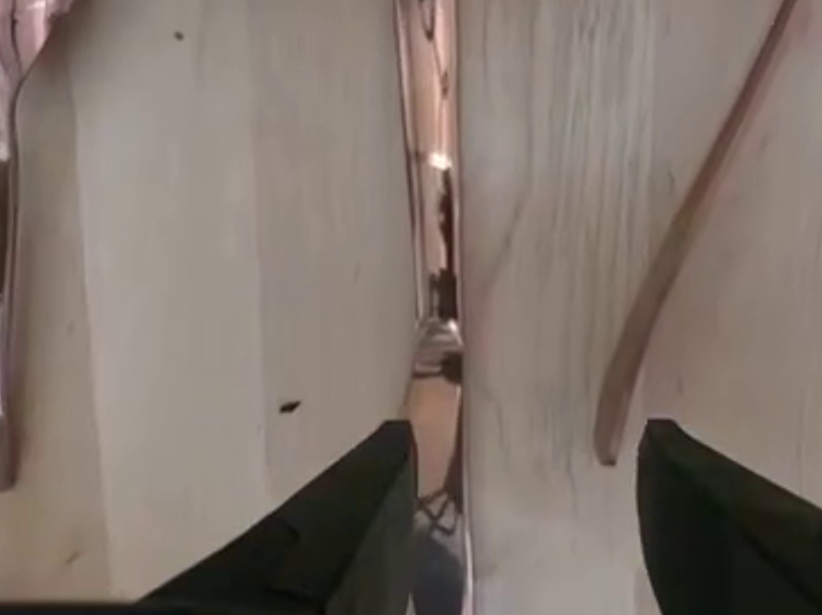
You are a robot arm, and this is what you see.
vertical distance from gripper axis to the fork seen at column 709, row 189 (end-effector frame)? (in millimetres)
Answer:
The vertical component of the fork seen at column 709, row 189's offset from the gripper axis, in the wrist image, is 27 mm up.
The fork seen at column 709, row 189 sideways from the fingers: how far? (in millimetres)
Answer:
Taken left-right from the claw, the fork seen at column 709, row 189 is located 49 mm to the right.
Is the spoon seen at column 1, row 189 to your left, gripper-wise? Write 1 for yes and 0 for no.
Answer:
1
